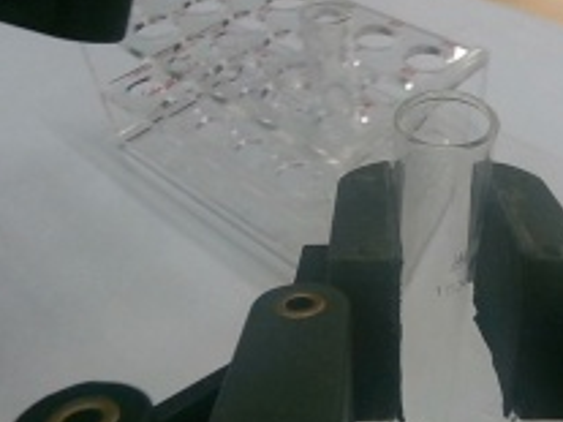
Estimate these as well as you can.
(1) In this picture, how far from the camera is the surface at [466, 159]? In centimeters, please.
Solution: about 7.7 centimeters
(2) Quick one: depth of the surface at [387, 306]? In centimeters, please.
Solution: about 7.4 centimeters
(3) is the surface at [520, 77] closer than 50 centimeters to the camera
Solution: yes
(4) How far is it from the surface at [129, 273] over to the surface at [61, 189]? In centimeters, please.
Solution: about 6.6 centimeters
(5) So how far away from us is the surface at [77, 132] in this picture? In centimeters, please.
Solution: about 32.0 centimeters
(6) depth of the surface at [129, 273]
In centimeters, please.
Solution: about 25.1 centimeters
